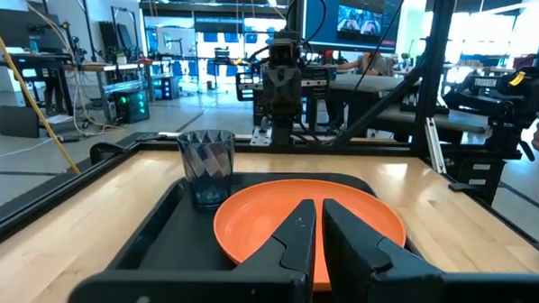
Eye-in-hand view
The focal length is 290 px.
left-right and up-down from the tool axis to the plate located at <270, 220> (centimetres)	4.1 left, 16.9 down
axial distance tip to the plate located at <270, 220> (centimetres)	28.2
